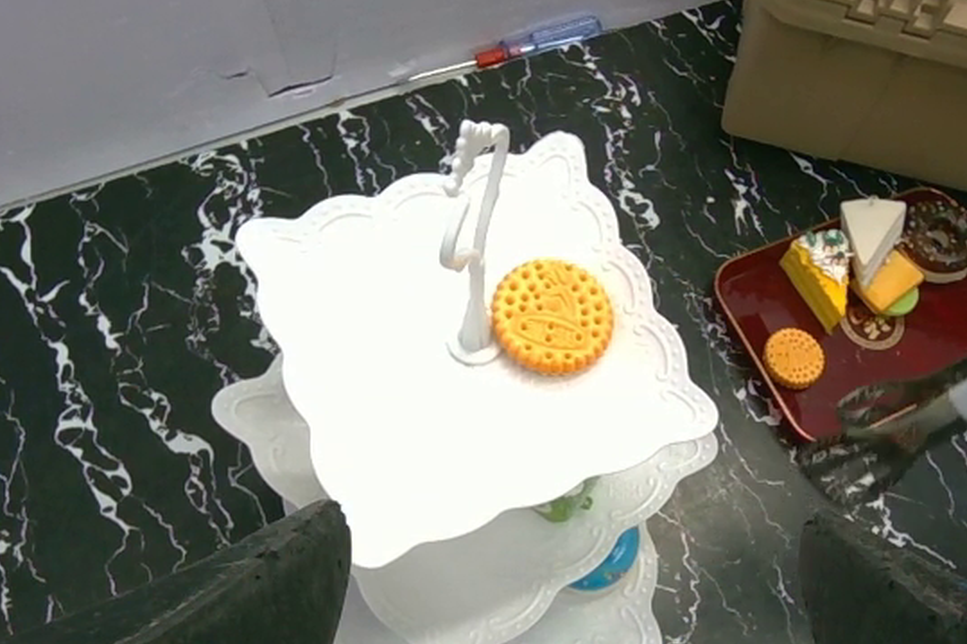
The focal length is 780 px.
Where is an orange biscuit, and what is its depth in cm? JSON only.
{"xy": [551, 311], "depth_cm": 30.2}
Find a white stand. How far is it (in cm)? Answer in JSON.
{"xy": [388, 424], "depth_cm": 28.4}
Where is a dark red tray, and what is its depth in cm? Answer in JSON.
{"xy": [964, 311], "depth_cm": 63.9}
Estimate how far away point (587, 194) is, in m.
0.328
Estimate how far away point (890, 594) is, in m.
0.104
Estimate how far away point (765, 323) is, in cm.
61.3
